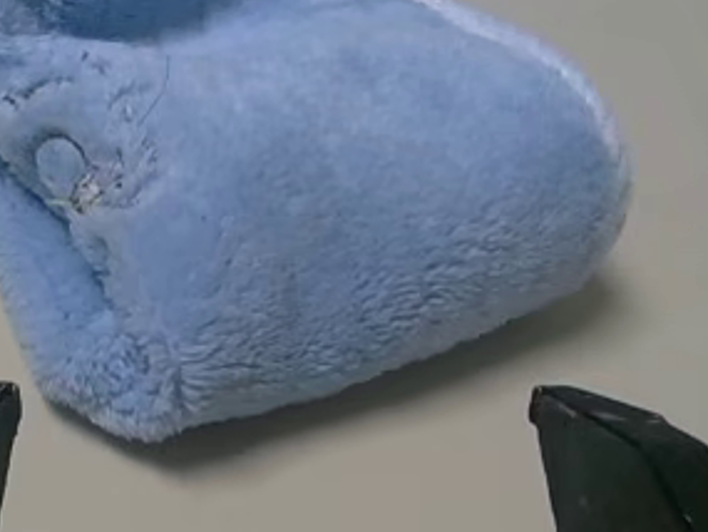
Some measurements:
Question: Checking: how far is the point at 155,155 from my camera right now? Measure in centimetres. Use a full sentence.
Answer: The estimated depth of the point at 155,155 from the camera is 17.1 cm.

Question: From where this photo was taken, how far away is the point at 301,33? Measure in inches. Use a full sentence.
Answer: From the lens, the point at 301,33 is about 8.2 in away.

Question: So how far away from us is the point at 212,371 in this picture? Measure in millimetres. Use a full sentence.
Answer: The estimated depth of the point at 212,371 from the camera is 166 mm.

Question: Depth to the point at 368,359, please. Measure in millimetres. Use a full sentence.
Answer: The point at 368,359 sits 185 mm from the camera.

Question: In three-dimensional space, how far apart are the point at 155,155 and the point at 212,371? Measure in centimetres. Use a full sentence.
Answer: Measured point to point, the point at 155,155 and the point at 212,371 are 3.9 cm apart.

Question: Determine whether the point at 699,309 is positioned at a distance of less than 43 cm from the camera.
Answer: Yes.

